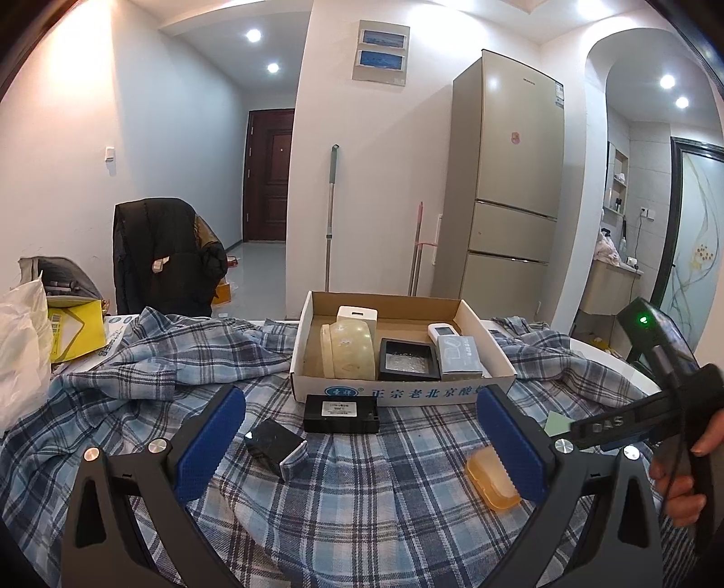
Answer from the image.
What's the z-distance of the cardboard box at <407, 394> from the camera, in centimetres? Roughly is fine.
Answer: 26 centimetres.
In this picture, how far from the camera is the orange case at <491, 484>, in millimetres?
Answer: 165 millimetres.
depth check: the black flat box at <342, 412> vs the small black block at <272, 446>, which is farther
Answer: The black flat box.
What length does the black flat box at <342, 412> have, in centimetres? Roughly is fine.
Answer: 7 centimetres.
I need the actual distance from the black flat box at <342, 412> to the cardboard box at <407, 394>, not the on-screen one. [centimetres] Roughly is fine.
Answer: 7 centimetres.
